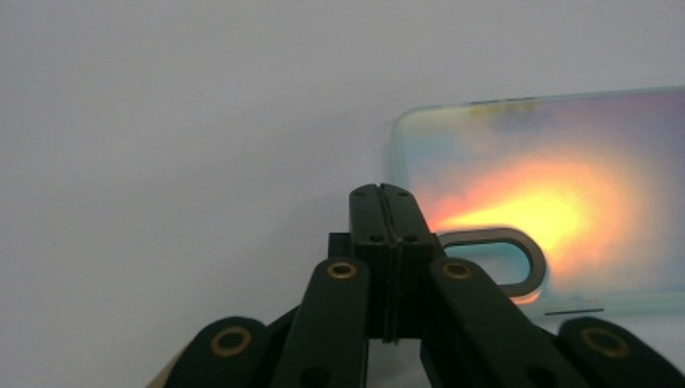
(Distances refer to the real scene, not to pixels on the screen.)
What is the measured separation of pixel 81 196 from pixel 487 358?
14.9cm

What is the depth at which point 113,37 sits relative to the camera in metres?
0.183

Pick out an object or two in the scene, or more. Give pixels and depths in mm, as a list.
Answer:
- phone case (550, 194): 120 mm

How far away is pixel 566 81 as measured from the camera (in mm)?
143

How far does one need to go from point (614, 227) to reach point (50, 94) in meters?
0.239

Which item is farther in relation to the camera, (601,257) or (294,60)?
(294,60)

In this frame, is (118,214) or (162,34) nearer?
(118,214)

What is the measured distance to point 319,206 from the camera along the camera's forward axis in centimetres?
12.4

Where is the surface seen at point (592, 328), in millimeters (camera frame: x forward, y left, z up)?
(57, -41, -22)

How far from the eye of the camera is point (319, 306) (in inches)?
2.40

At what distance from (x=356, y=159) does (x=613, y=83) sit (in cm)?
11.0

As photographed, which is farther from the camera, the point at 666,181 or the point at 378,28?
the point at 378,28

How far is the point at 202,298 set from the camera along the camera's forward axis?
11.0 cm

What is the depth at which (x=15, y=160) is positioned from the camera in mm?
145

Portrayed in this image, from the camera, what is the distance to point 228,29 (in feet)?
0.587

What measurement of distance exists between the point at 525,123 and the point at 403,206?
0.078 meters

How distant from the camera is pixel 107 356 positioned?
0.338 feet

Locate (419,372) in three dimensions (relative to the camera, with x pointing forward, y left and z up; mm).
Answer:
(95, -21, -49)
